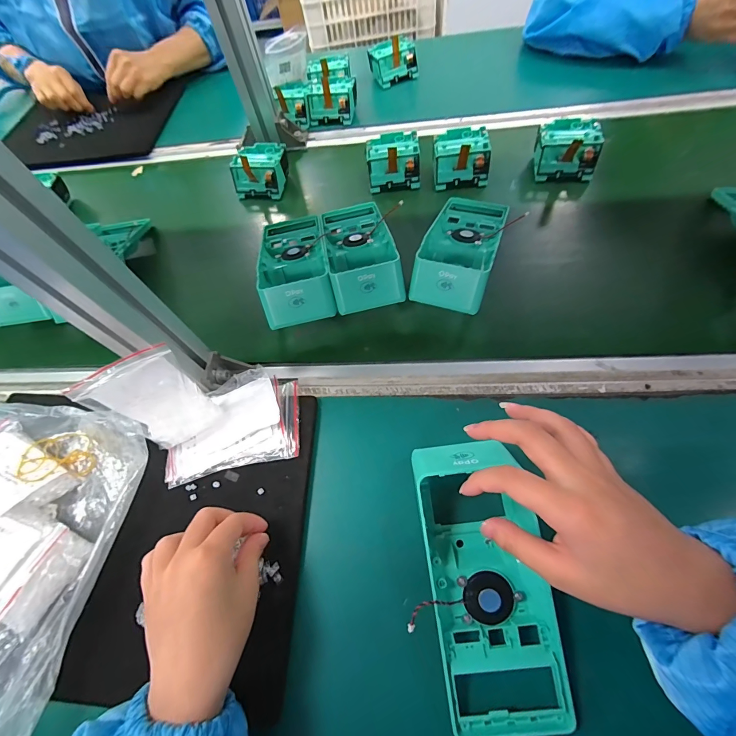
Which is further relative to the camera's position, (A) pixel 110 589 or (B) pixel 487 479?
(A) pixel 110 589

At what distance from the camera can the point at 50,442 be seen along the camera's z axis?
352 mm

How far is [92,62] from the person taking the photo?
2.209 feet

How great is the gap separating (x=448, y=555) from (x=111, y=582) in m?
0.28

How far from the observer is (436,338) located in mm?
394

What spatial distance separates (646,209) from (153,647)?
67.7 cm

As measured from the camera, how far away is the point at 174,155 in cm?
59.4

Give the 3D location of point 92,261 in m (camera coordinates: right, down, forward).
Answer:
(-0.182, -0.070, 0.229)

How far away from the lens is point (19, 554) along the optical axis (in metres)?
0.27

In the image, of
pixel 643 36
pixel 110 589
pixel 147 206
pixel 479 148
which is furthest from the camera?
pixel 147 206

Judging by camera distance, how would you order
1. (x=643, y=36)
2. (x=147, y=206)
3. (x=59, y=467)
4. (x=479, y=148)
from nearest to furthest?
(x=59, y=467) < (x=479, y=148) < (x=643, y=36) < (x=147, y=206)

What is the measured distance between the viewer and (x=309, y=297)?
0.38m

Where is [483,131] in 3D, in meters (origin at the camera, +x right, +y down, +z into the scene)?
(0.161, -0.331, 0.485)

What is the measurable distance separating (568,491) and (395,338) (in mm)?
249

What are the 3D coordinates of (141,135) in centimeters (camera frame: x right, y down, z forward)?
(-43.7, -44.9, 66.9)

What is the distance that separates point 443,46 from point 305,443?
86.7cm

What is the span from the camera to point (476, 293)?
0.36m

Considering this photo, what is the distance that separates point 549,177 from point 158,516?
2.013 feet

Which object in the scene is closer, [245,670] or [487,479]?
[487,479]

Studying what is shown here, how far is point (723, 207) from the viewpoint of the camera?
41.2 centimetres

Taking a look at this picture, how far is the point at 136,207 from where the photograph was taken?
914 mm

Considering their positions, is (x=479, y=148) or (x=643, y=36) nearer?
(x=479, y=148)

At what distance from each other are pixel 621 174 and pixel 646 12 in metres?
0.29
